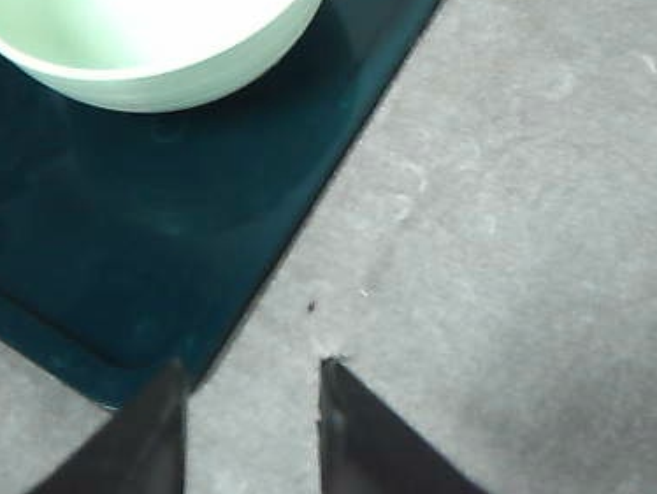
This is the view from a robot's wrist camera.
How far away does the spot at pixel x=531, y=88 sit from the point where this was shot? 28.4 centimeters.
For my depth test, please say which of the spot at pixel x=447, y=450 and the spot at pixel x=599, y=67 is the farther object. The spot at pixel x=599, y=67.
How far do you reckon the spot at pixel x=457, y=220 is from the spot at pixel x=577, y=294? 4.2 centimeters.
